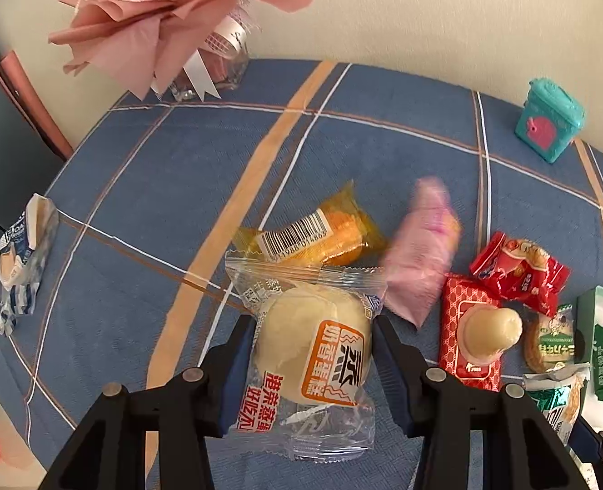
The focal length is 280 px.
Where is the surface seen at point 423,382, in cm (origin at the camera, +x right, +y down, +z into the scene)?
(3.6, 4.0, 6.9)

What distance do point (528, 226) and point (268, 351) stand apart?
10.64 inches

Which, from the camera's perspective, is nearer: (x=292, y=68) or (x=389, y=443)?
(x=389, y=443)

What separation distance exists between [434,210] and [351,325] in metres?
0.133

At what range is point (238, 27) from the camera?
0.243 m

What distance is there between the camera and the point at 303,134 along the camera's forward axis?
11.52 inches

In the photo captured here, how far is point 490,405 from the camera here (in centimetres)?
5.8

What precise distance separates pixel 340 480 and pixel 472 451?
0.104m

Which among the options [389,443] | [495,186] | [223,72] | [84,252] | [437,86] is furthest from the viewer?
[223,72]

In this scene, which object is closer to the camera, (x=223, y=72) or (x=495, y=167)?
(x=495, y=167)

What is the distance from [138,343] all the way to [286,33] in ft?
1.629

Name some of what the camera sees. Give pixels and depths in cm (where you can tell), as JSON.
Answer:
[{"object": "green-rimmed tray", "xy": [585, 307]}, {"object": "blue checked tabletop", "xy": [153, 193], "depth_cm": 28.5}, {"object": "pink packet", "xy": [421, 257], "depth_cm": 17.6}, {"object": "clear-wrapped steamed bun", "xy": [312, 347]}]

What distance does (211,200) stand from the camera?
0.267 meters

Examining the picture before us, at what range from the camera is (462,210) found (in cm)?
22.8

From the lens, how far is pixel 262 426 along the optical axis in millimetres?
84

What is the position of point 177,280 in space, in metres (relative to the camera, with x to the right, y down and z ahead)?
(-0.110, 0.031, 0.230)

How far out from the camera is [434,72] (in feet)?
1.150

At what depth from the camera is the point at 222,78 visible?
0.360m
